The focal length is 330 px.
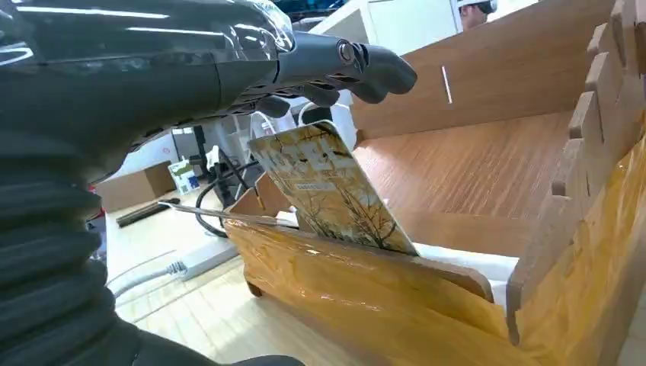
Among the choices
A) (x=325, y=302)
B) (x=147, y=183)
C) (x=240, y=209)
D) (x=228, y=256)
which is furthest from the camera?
(x=147, y=183)

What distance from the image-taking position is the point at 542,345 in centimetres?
8.1

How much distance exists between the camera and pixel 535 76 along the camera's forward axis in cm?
17.7

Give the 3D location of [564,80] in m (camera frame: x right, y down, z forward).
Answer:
(0.124, -0.053, 0.167)

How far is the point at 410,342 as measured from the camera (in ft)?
0.376

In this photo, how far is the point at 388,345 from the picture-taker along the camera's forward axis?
126mm

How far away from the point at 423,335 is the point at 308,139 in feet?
0.239

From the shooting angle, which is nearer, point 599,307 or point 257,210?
point 599,307

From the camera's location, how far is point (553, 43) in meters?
0.165

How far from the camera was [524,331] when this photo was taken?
7.7 centimetres

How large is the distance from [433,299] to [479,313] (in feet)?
0.046

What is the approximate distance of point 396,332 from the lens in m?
0.118

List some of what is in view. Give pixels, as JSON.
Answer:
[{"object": "card", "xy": [328, 191]}]

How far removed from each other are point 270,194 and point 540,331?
20.5 cm

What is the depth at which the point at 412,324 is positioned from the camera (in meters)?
0.109

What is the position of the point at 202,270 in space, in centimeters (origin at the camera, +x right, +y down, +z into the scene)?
(-12.3, 8.8, 34.0)

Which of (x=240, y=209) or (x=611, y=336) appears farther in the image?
(x=240, y=209)
